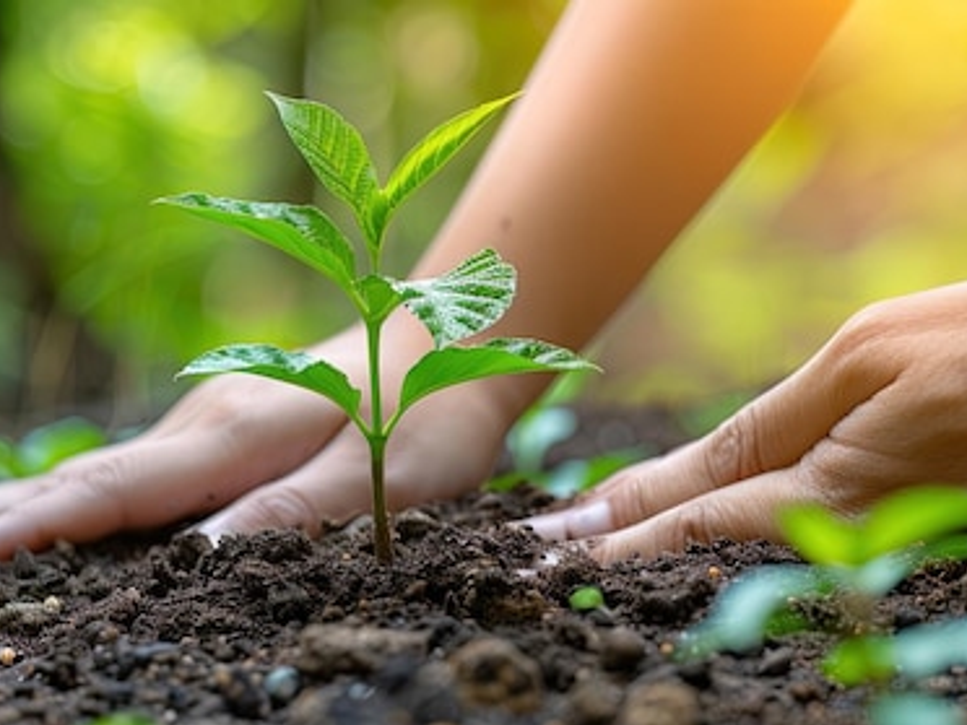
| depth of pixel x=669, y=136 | 33.1 inches |
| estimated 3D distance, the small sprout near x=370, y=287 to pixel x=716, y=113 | 11.0 inches |
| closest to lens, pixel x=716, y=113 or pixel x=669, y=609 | pixel x=669, y=609 |
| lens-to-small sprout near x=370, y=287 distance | 23.6 inches |
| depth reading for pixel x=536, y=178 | 33.1 inches |
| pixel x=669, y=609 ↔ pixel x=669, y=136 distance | 10.9 inches |
